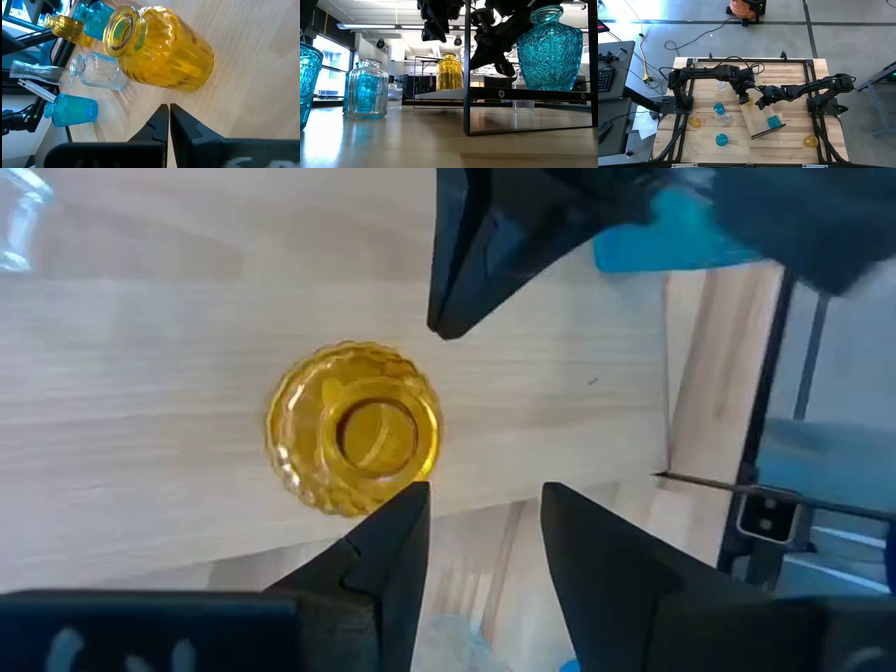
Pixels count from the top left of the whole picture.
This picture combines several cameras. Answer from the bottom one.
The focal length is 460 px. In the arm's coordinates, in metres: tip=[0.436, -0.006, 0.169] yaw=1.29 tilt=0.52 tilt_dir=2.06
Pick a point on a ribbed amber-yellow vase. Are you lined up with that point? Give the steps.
Ribbed amber-yellow vase: pixel (354, 444)
Where the gripper would land: (374, 462)
Error right in the image ≈ -0.027 m
Error up in the image ≈ 0.013 m
Image right, in the arm's axes = (cos(yaw), sin(yaw)) = (cos(1.29), sin(1.29)) = (0.277, 0.961)
Image up, in the arm's axes = (-sin(yaw), cos(yaw)) = (-0.961, 0.277)
Move = error right × image right + error up × image up = -0.027 × (0.277, 0.961) + 0.013 × (-0.961, 0.277) = (-0.020, -0.022) m
Target = tip + move = (0.436, -0.006) + (-0.020, -0.022) = (0.416, -0.028) m
Length of the move = √((-0.020)² + (-0.022)²) = 0.030 m
Lined up (within 0.02 m)? 0.030 ≥ 0.02, so no
